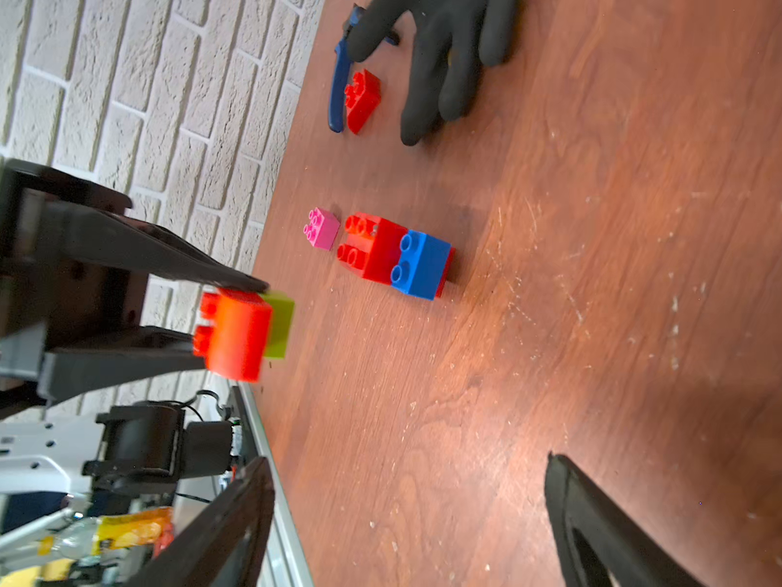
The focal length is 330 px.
Cropping slivers off the image's lower edge, which object is lost sooner, the red lego brick seen at (364, 96) or the lime green brick seen at (283, 304)? -> The lime green brick.
Reading the image line by line, starting at the top like a page of text, which of the blue studded plastic brick seen at (420, 270) or the red lego brick seen at (364, 96) comes later? -> The blue studded plastic brick.
From the camera's view, which side of the blue studded plastic brick seen at (420, 270) should you push, left or right, to slide it toward the lime green brick seen at (283, 304)? -> Right.
Pulled directly away from the camera, would the blue studded plastic brick seen at (420, 270) lead the way ahead of the pink brick seen at (322, 227)? -> No.
Tap the blue studded plastic brick seen at (420, 270) on its side farthest from the lime green brick seen at (283, 304). Does it scoot left or right as the camera sees it? -> Left.
